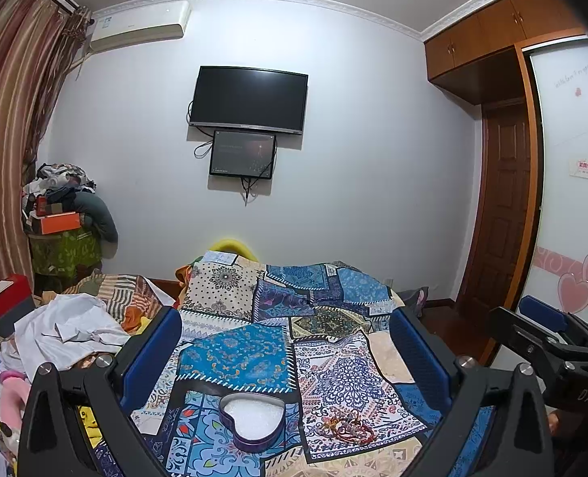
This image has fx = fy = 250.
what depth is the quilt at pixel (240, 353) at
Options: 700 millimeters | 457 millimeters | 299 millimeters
457 millimeters
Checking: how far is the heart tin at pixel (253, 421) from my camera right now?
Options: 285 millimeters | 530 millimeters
285 millimeters
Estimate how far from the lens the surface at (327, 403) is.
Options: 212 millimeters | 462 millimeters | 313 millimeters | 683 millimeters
313 millimeters
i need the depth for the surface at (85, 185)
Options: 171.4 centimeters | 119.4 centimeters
119.4 centimeters
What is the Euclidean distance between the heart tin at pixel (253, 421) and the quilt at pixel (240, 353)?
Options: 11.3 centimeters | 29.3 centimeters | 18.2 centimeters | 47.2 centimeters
18.2 centimeters
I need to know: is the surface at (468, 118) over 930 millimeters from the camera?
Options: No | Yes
Yes
